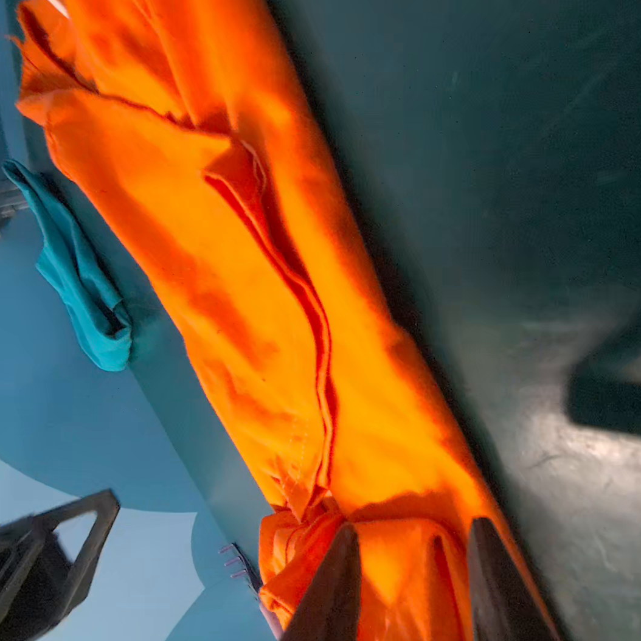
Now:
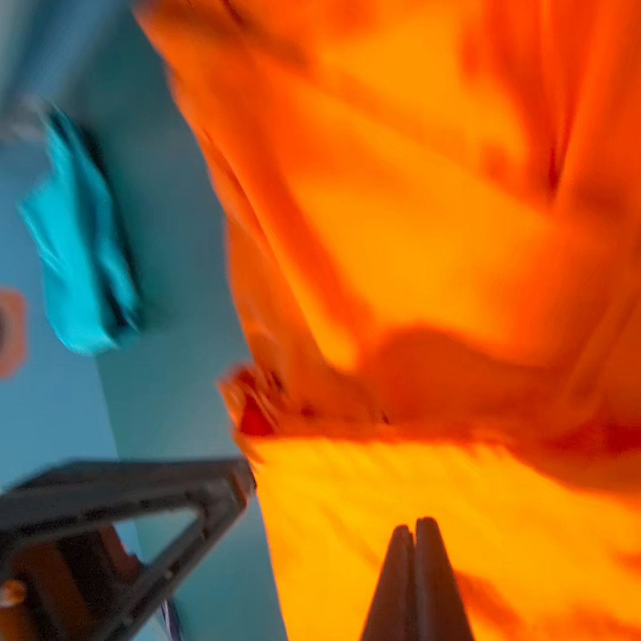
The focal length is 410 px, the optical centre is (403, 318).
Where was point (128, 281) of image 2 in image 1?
[108, 287]
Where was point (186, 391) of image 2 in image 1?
[170, 360]
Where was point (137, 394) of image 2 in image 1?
[158, 387]
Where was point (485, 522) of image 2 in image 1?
[273, 317]
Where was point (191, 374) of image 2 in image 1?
[165, 341]
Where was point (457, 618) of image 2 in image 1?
on the gripper
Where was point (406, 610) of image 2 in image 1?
on the gripper
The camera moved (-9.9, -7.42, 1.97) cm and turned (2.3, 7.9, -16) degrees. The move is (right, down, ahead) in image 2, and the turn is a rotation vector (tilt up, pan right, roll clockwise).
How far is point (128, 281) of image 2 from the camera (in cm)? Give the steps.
In image 1: (108, 287)
Lens distortion: small
With the camera's turn undone = (108, 287) rotated by (-2.3, -7.9, 16) degrees = (36, 203)
Parallax in x = 36 - 128 = -92 px
Pixels from centre = 36 - 403 = -367 px
Depth = (focal length * move right - pixels from centre * move ahead) / parallax = (410 * (-9.9) - (-367) * 1.97) / (-92) = (-4059 - (-722.99)) / (-92) = -3336.01 / (-92) = 36.3 cm
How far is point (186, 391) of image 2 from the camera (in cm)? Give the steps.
In image 1: (170, 360)
Lens distortion: small
With the camera's turn undone = (170, 360) rotated by (-2.3, -7.9, 16) degrees = (83, 300)
Parallax in x = 83 - 186 = -103 px
Pixels from centre = 83 - 403 = -320 px
Depth = (focal length * move right - pixels from centre * move ahead) / parallax = (410 * (-9.9) - (-320) * 1.97) / (-103) = (-4059 - (-630.4)) / (-103) = -3428.6 / (-103) = 33.3 cm
